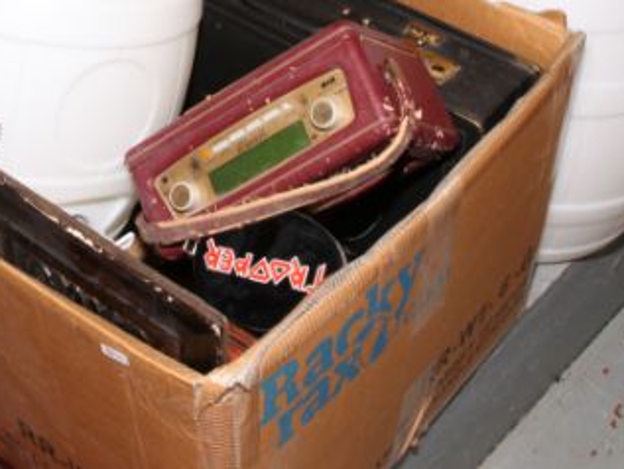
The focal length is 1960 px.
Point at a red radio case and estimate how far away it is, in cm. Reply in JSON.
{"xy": [292, 125], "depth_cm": 172.8}
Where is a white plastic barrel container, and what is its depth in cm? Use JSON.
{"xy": [22, 4], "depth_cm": 167.7}
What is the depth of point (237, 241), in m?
1.77
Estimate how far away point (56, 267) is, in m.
1.72
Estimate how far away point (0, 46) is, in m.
1.70
